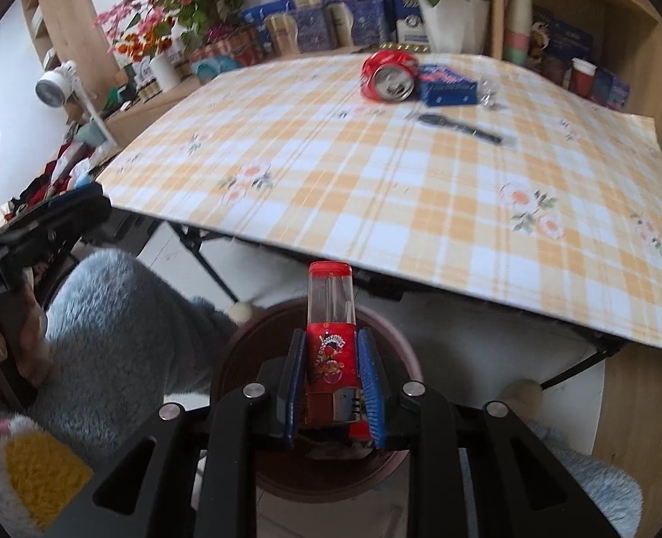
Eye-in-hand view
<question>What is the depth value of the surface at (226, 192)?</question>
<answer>Roughly 26.8 cm</answer>
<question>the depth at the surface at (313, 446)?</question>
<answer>Roughly 41.2 cm</answer>
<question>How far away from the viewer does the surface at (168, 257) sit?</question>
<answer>Roughly 94.6 cm</answer>
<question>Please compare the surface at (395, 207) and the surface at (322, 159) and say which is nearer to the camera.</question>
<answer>The surface at (395, 207)</answer>
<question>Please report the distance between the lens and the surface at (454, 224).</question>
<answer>Roughly 19.7 cm</answer>
